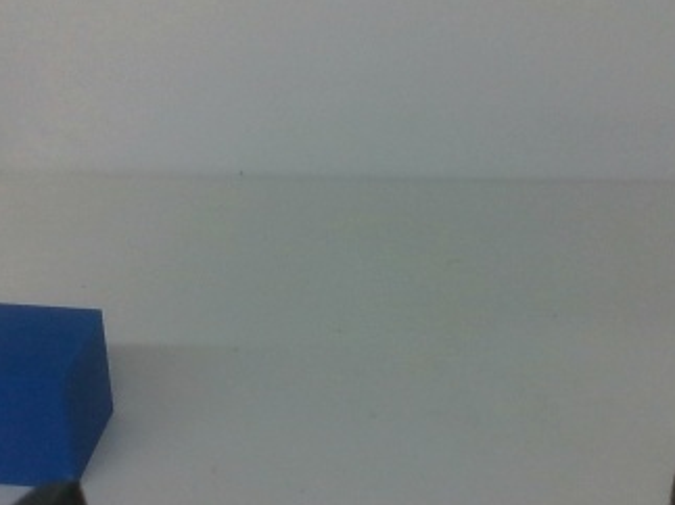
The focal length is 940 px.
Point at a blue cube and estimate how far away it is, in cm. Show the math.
Position in the image: (21, 395)
Edge pixels: (16, 305), (16, 485)
Size in the image = 485 - 305 = 180 px
True size ≈ 7.0 cm
Depth = focal length · true size / size in the image = 940 · 7.0 / 180 = 36.6 cm
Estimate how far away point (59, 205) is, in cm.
59.5
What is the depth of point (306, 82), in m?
0.60
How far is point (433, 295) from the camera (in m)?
0.50
